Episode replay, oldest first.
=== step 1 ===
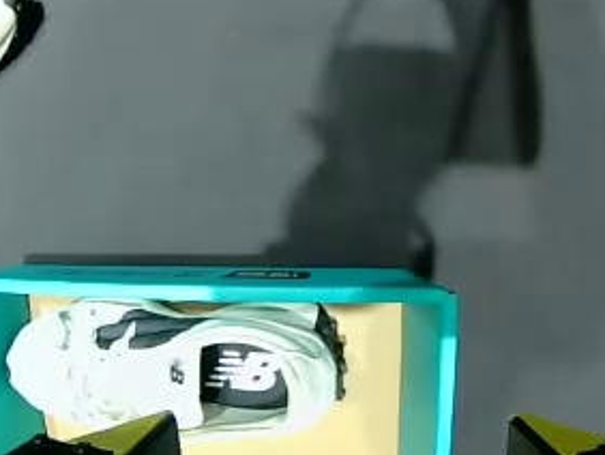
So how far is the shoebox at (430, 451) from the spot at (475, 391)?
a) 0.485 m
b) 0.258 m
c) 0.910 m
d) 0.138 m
d
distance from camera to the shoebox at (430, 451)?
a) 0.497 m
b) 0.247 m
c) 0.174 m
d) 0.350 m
b
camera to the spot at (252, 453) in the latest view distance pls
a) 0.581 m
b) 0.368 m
b
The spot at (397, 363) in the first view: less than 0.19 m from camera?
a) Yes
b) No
b
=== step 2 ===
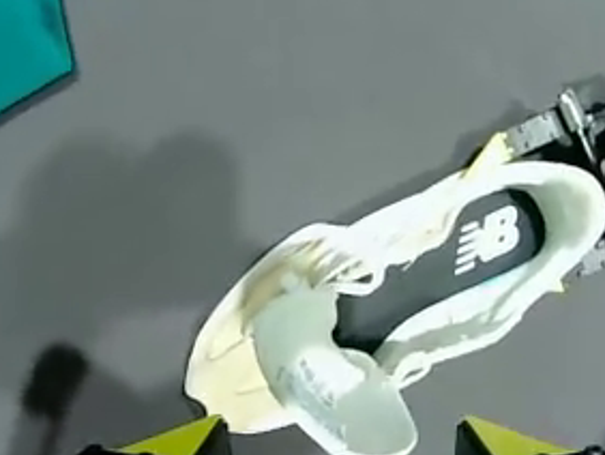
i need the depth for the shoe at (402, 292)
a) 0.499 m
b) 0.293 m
b
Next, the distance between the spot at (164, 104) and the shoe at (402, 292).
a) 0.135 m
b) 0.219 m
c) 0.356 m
b
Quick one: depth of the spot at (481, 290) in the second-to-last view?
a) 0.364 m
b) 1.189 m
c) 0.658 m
a
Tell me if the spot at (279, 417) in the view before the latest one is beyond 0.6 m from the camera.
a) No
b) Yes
a
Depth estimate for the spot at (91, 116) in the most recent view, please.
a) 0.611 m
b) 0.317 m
b
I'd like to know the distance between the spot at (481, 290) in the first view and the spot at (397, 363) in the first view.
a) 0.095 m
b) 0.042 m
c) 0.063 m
a
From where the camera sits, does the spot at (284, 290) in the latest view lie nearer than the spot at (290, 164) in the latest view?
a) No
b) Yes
b
